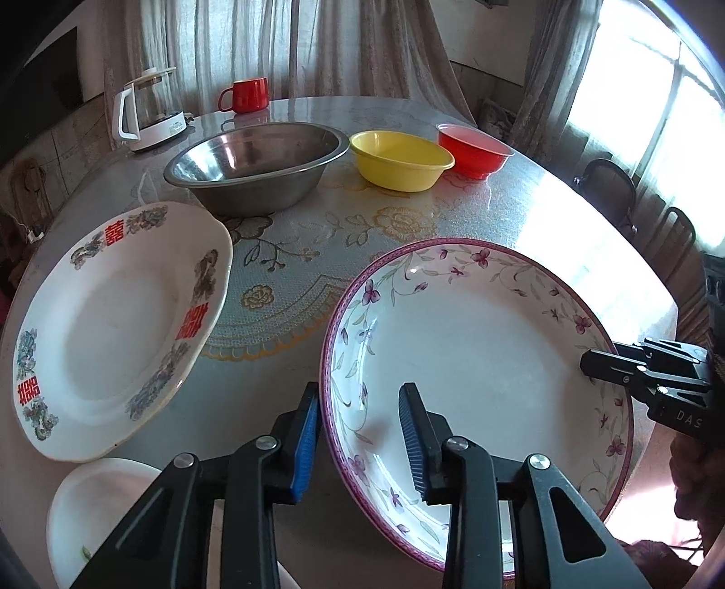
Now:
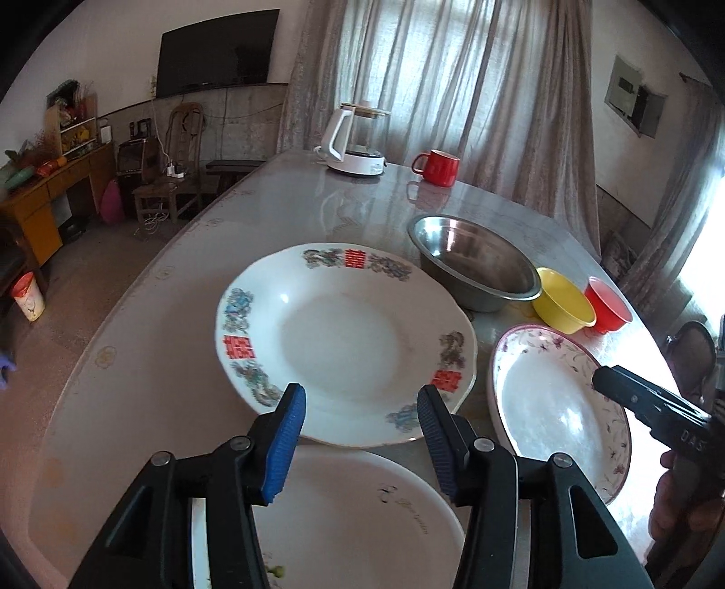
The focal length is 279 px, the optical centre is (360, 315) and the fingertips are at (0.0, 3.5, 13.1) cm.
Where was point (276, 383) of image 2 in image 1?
[52, 411]
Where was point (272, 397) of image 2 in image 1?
[47, 428]
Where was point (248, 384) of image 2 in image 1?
[33, 424]
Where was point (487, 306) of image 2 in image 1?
[287, 198]
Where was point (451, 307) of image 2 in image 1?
[206, 225]
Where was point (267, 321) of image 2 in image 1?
[50, 349]
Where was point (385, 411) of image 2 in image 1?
[131, 395]
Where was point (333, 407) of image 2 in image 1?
[99, 411]
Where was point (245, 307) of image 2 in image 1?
[32, 346]
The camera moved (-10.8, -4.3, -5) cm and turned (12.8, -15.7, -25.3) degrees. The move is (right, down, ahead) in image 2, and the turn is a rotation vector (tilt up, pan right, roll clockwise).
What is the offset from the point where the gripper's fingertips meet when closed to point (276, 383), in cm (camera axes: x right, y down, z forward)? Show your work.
Same point in image 1: (52, 411)
Lens distortion: too large to triangulate
Estimated depth ≈ 16.5 cm
Right of the camera ≈ -5.3 cm
Down from the camera ≈ 4.2 cm
Offset = (right, down, depth) - fingertips = (-5.3, 4.2, 16.5) - (0.0, 3.5, 13.1) = (-5.3, 0.7, 3.4) cm
Is that point where the fingertips would close? no
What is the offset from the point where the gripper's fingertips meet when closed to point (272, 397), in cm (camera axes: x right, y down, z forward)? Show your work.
Same point in image 1: (47, 428)
Lens distortion: too large to triangulate
Estimated depth ≈ 15.2 cm
Right of the camera ≈ -5.1 cm
Down from the camera ≈ 4.7 cm
Offset = (right, down, depth) - fingertips = (-5.1, 4.7, 15.2) - (0.0, 3.5, 13.1) = (-5.1, 1.2, 2.1) cm
Is that point where the fingertips would close? no
